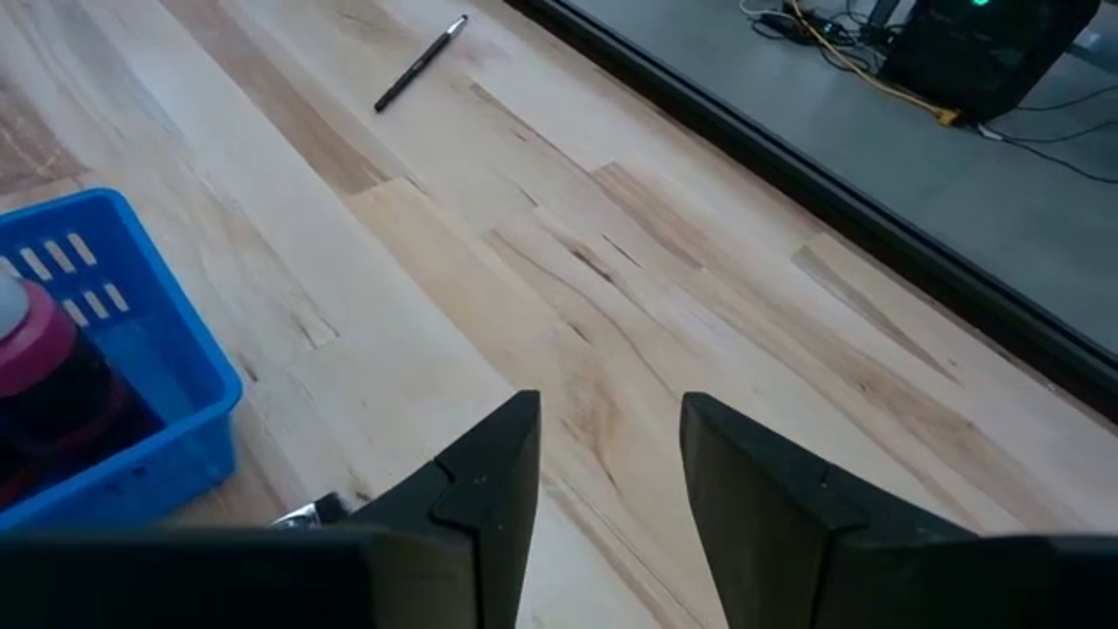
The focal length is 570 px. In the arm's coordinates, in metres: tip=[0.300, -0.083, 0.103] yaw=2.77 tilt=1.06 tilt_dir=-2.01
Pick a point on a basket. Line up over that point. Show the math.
Basket: pixel (75, 243)
Where the gripper would land: (547, 585)
Error right in the picture ≈ -0.185 m
Error up in the picture ≈ 0.101 m
Picture right, in the arm's axes = (cos(yaw), sin(yaw)) = (cos(2.77), sin(2.77)) = (-0.932, 0.363)
Picture up, in the arm's axes = (-sin(yaw), cos(yaw)) = (-0.363, -0.932)
Move = error right × picture right + error up × picture up = -0.185 × (-0.932, 0.363) + 0.101 × (-0.363, -0.932) = (0.136, -0.161) m
New position = tip + move = (0.300, -0.083) + (0.136, -0.161) = (0.436, -0.244) m
Distance to move = √(0.136² + (-0.161)²) = 0.211 m
Lined up before the move (within 0.02 m)? 0.211 ≥ 0.02, so no
